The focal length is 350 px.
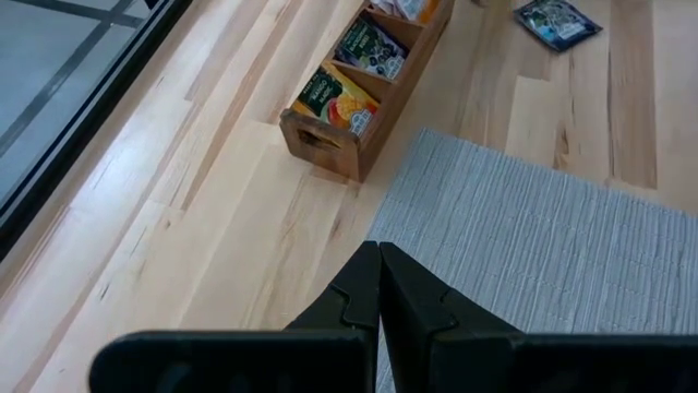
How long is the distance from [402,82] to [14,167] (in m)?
1.79

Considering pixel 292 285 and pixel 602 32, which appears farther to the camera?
pixel 602 32

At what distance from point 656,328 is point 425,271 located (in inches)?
11.38

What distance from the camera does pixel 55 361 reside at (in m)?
0.28

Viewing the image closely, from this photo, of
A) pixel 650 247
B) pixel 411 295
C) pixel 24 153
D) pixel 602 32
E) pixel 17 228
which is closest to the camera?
pixel 411 295

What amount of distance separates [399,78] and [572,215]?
0.19 meters

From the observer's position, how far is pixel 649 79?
36.2 cm

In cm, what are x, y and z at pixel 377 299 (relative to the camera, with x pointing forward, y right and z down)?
(7.0, 0.5, 2.0)

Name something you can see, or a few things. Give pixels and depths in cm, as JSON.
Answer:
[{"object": "wooden tray", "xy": [368, 86], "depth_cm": 32.6}]

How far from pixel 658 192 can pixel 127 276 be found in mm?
473

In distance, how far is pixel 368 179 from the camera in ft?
1.09

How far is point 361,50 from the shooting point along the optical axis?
0.34m

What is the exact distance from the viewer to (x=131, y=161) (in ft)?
1.16

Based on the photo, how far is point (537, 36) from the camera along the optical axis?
0.39 meters

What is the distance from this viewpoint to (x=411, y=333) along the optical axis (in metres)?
0.07

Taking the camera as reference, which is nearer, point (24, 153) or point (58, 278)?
point (58, 278)

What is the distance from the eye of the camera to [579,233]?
298mm

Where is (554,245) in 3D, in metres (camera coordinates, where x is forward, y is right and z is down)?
(0.295, 0.171, 0.038)
